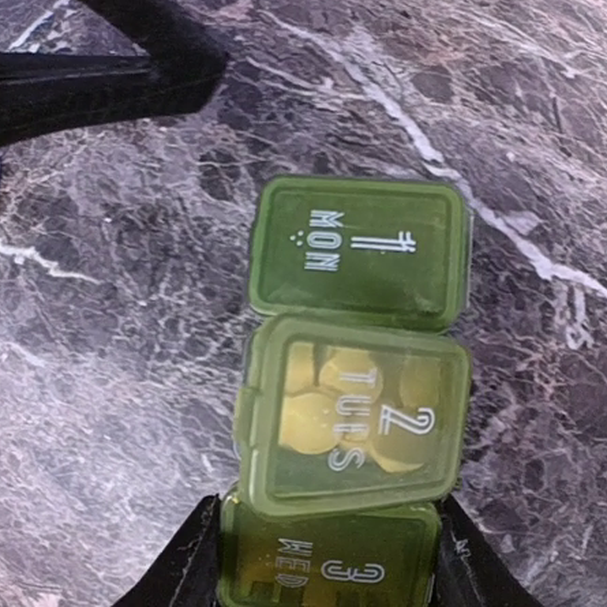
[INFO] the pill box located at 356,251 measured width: 2.7 cm.
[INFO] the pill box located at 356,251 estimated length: 4.0 cm.
